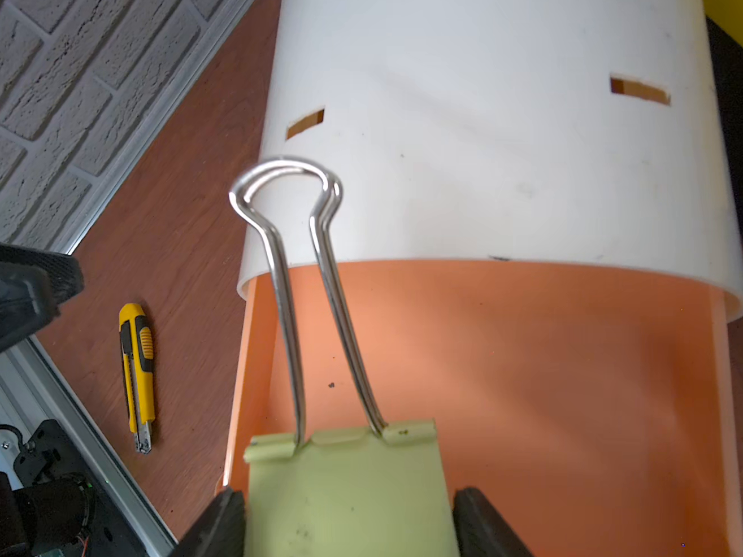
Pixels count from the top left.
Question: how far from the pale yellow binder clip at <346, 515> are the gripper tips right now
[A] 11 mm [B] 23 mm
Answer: A

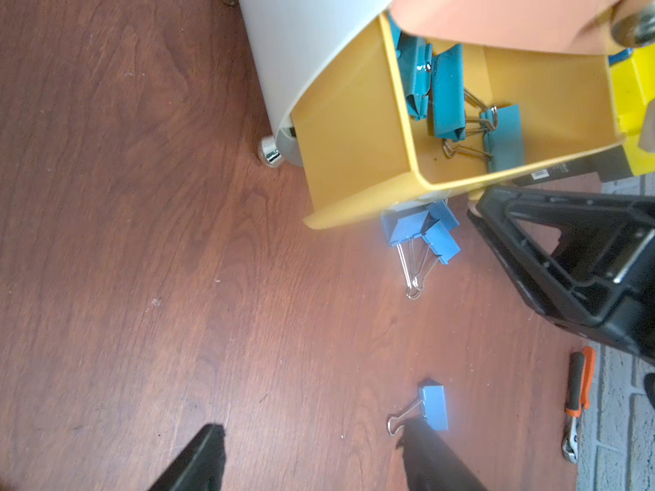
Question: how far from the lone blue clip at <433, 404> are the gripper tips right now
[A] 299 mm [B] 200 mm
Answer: A

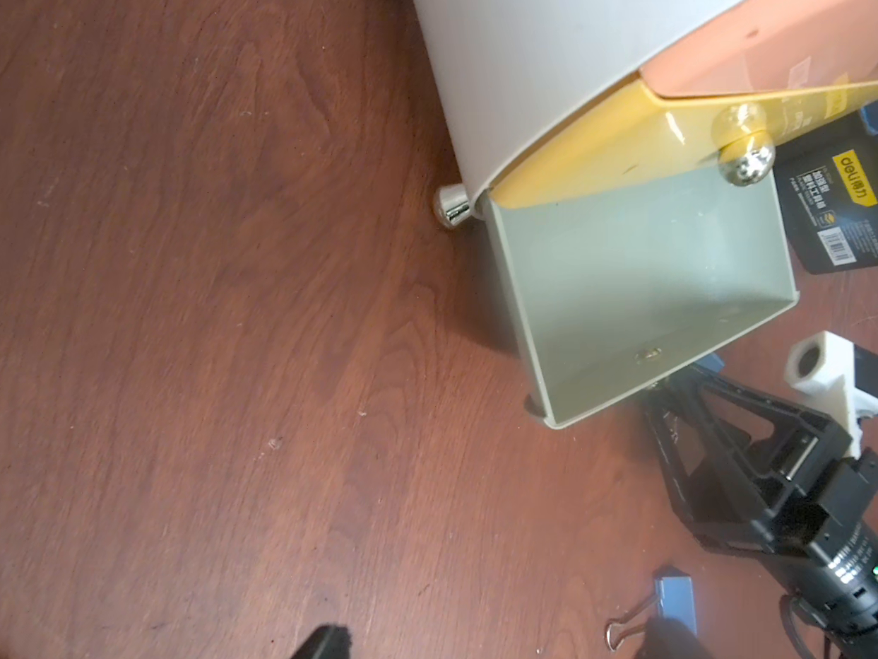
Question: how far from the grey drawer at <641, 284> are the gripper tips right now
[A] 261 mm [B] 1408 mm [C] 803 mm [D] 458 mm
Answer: A

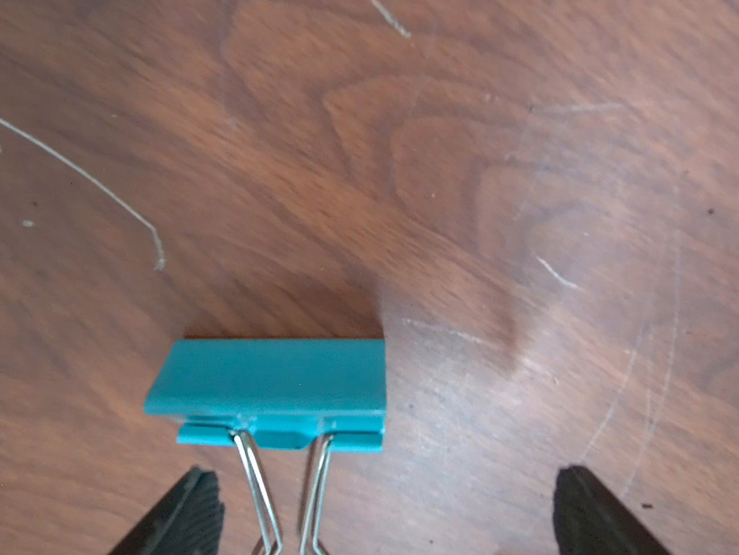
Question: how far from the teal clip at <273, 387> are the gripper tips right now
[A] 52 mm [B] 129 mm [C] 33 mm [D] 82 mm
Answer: C

